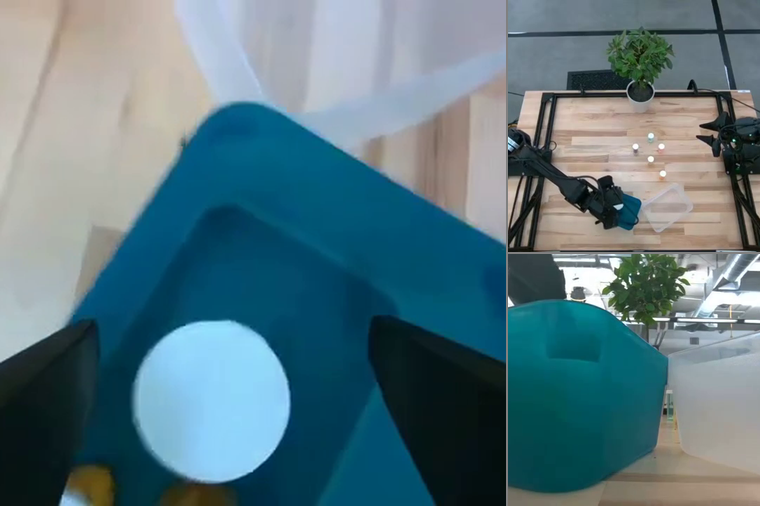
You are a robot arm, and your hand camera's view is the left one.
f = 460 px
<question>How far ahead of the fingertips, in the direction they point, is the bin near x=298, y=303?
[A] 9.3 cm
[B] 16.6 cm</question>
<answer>A</answer>
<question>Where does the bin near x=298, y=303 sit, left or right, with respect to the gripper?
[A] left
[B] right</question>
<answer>B</answer>
